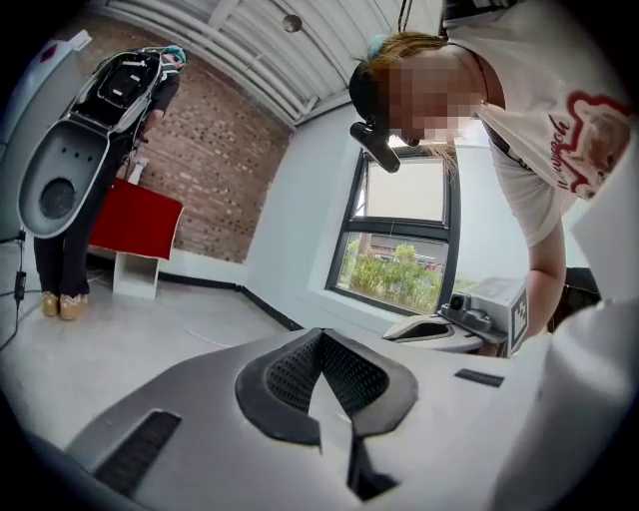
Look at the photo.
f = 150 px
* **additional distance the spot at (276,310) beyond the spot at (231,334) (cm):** 49.2
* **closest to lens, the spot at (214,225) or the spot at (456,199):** spot at (456,199)
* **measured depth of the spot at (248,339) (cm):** 80.8
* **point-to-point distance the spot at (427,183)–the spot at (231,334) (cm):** 195.4
